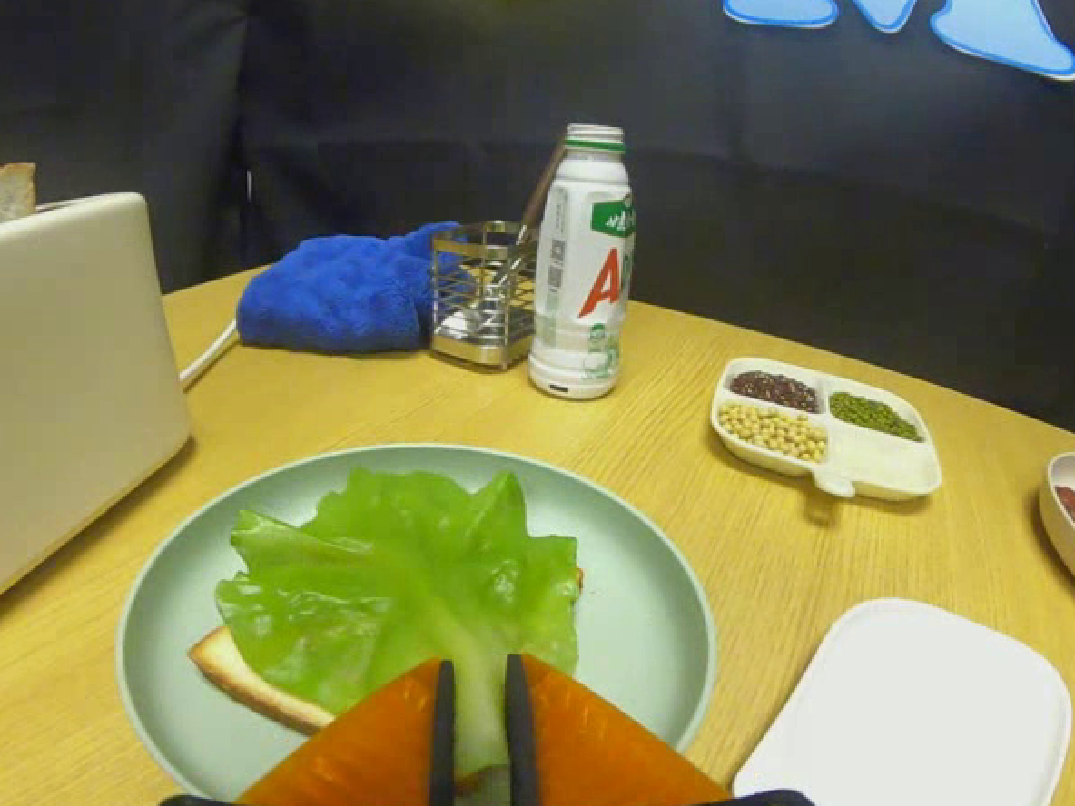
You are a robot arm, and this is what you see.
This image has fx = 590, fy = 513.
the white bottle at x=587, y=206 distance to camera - 0.340 m
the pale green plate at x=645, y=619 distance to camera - 0.213 m
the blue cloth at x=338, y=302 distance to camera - 0.465 m
